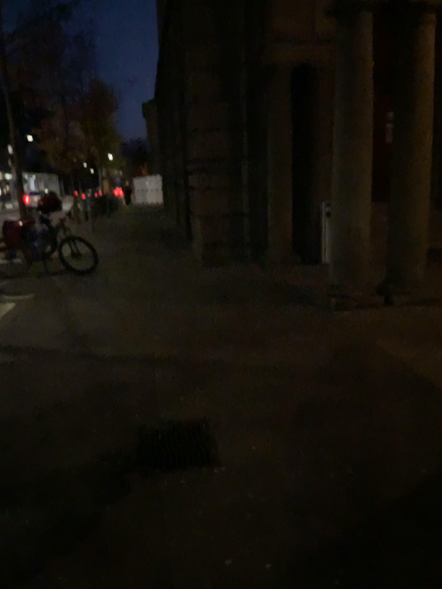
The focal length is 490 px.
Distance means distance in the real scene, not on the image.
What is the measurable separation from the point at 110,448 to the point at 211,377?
45.2 inches

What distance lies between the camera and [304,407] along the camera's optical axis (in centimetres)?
328

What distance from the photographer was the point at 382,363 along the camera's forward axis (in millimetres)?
3877

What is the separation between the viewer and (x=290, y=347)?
4375 mm

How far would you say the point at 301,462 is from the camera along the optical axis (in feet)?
8.71

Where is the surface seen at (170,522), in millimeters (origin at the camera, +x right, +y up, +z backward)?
(-224, -1057, -2227)

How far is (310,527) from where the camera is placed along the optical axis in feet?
7.05

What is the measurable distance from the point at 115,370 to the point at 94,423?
2.82 feet

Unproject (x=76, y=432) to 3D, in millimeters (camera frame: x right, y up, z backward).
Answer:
(-892, -896, -3057)

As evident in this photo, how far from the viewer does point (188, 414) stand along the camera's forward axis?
332 cm

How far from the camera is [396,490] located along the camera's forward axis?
236 cm

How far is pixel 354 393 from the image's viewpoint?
3.41 metres

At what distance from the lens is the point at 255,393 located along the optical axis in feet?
11.6

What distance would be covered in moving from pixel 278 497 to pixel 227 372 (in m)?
1.59

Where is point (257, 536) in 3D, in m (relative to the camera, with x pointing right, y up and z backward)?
(0.16, -1.06, -2.12)
